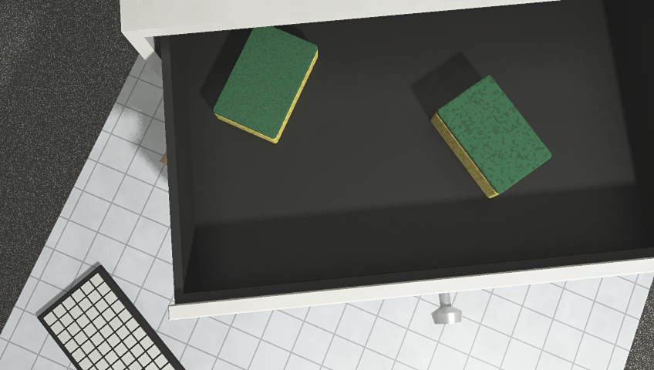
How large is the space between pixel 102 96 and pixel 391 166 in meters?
1.360

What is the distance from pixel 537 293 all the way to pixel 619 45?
0.493 meters

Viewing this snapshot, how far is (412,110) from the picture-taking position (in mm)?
569

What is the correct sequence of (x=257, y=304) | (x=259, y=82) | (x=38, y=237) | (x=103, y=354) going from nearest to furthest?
(x=257, y=304) < (x=259, y=82) < (x=103, y=354) < (x=38, y=237)

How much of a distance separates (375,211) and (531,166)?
15.3 cm

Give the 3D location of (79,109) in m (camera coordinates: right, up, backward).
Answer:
(-0.737, 0.223, -1.671)

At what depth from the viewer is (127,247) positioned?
95.4cm

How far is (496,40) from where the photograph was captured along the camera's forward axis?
22.88 inches

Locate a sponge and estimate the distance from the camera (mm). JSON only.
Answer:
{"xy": [490, 136], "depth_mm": 528}

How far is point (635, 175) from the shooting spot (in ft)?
1.838

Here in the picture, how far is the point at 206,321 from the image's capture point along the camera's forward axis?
0.936 m

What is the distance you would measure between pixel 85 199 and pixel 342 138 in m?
0.593

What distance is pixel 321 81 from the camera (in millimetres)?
573

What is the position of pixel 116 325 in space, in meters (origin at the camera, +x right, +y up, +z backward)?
(-0.343, -0.230, -0.918)

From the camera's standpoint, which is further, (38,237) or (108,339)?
(38,237)

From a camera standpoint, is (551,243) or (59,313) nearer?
(551,243)

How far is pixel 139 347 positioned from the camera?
2.995ft

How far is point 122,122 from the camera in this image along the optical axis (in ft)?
3.241
